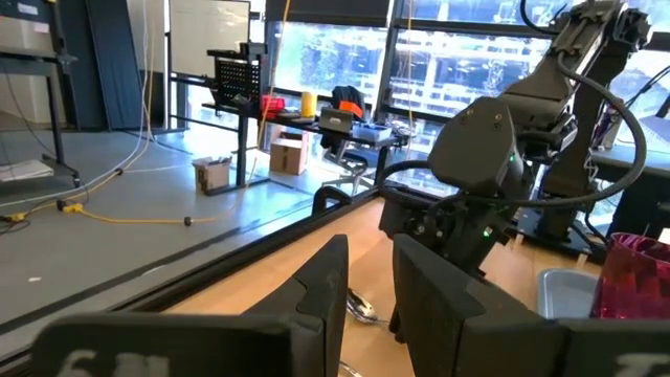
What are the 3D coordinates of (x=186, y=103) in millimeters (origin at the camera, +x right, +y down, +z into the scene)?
(-1748, -1022, 3889)

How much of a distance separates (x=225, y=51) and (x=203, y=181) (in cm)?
111.9

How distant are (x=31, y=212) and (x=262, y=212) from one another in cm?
145.2

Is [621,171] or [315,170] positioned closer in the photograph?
[621,171]

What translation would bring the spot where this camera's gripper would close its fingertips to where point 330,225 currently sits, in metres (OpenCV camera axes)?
(-0.024, 0.040, 0.483)

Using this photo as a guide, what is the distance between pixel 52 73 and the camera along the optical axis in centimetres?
230.1

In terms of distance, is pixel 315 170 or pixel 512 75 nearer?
pixel 512 75

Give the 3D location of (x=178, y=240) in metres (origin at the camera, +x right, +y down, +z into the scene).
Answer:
(-0.977, 0.297, 2.060)

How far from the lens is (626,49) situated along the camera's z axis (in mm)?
432

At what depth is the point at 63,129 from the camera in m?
3.667

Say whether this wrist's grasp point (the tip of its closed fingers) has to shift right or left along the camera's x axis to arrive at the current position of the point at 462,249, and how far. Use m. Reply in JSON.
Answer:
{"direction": "right", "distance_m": 0.106}

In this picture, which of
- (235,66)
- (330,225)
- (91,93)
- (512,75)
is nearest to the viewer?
(330,225)

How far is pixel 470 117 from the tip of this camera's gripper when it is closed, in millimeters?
217

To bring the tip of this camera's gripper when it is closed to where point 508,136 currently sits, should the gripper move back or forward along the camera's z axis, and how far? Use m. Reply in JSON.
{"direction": "forward", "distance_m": 0.150}

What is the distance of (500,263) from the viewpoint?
547 millimetres

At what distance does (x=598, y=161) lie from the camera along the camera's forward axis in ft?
2.896

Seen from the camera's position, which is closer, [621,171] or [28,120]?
[621,171]

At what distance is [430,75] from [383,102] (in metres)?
0.493

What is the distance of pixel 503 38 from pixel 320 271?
326.3cm

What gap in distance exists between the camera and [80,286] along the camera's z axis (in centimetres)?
155.6

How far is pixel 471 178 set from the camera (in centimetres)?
26.4

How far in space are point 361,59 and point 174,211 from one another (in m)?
2.173

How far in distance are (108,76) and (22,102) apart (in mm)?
786

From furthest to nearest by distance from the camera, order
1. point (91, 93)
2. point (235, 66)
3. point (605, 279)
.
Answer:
point (91, 93), point (235, 66), point (605, 279)

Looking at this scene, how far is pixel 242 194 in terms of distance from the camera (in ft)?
9.578

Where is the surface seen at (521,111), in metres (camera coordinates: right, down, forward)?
(0.179, -0.078, 0.328)

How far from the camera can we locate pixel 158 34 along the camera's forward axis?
3660 millimetres
